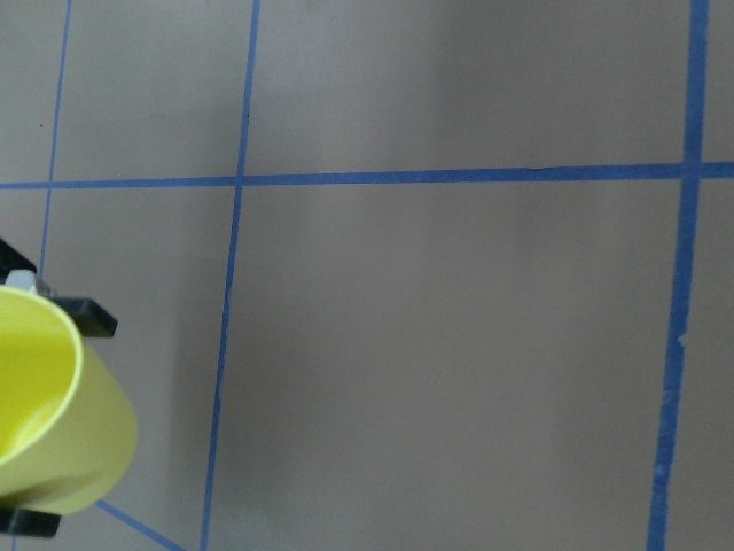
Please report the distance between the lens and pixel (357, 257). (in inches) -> 18.0
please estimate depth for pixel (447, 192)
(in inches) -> 16.2
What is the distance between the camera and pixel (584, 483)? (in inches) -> 13.6
